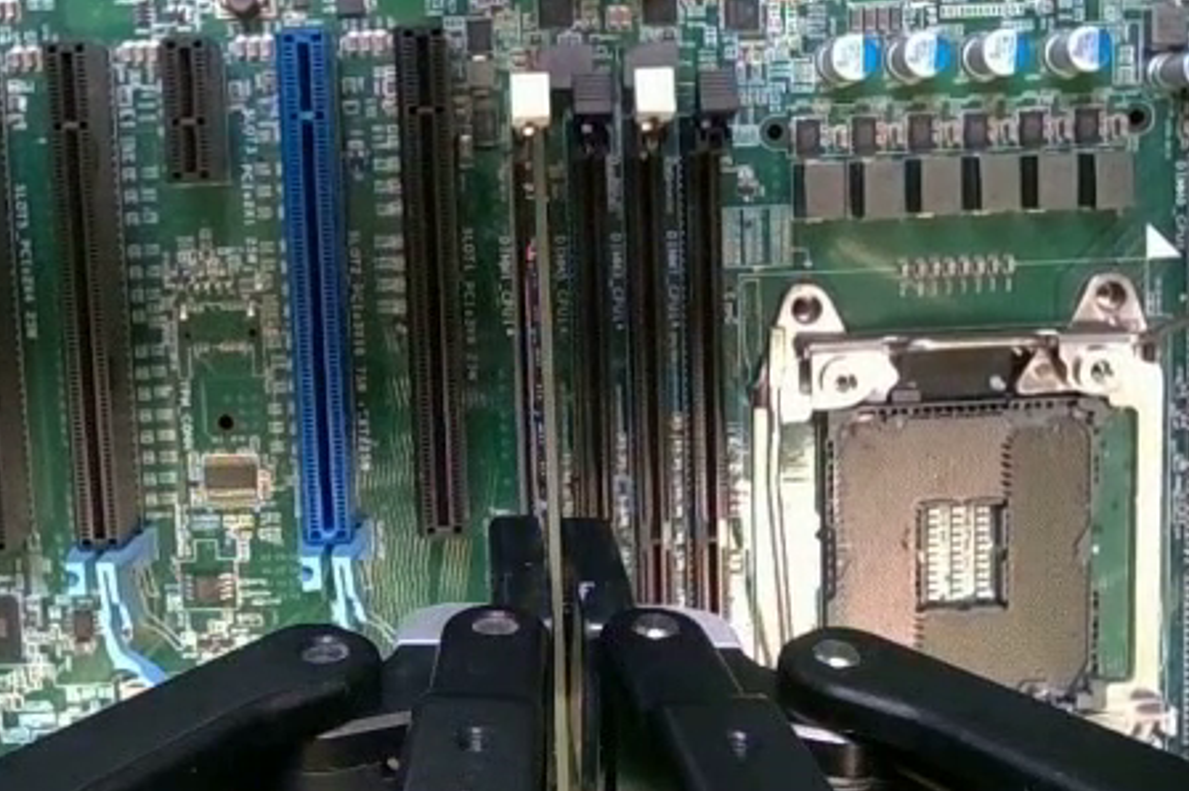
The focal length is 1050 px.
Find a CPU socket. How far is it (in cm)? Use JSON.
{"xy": [964, 537], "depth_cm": 19.4}
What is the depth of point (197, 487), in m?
0.20
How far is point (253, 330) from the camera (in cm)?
19.3
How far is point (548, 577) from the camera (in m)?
0.14
